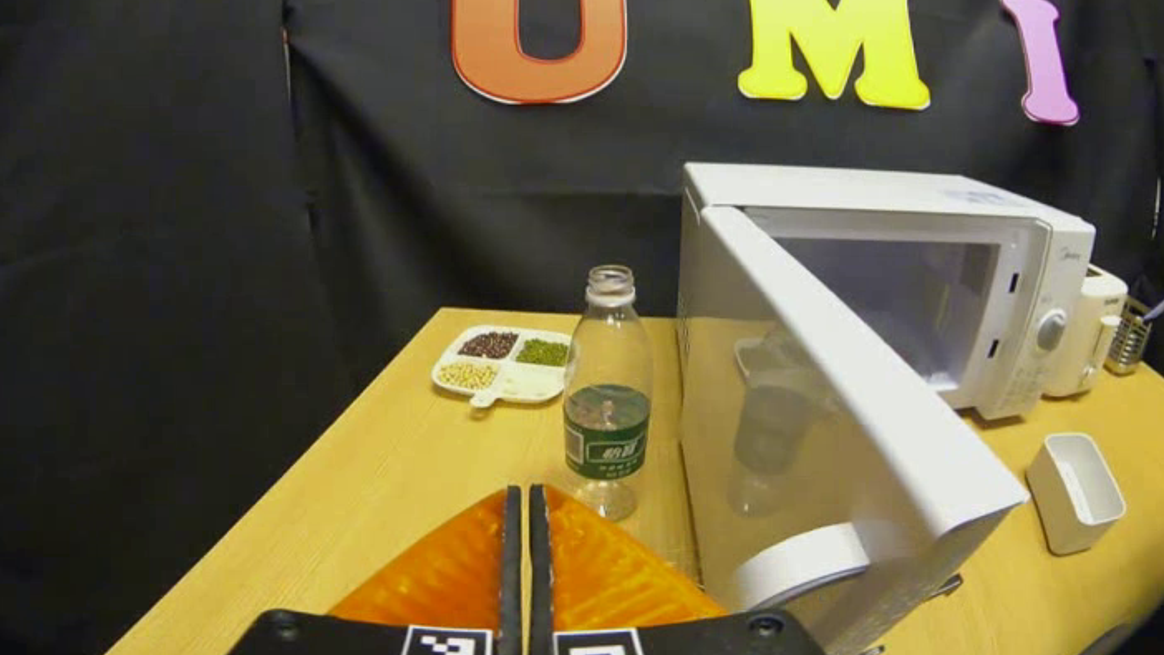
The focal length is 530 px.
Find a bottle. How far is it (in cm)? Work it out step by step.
Location: (609, 345)
Opposite edges: (566, 390), (651, 395)
Size in the image = √((651 − 566)² + (395 − 390)²) = 85 px
Real size ≈ 5.3 cm
Depth = focal length × real size ÷ size in the image = 530 × 5.3 ÷ 85 = 33.0 cm
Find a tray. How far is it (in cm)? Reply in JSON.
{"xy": [514, 382], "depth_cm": 52.6}
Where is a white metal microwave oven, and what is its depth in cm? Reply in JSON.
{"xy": [882, 287], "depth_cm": 51.9}
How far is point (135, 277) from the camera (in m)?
0.53
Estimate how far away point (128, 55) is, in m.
0.46
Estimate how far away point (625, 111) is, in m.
0.72
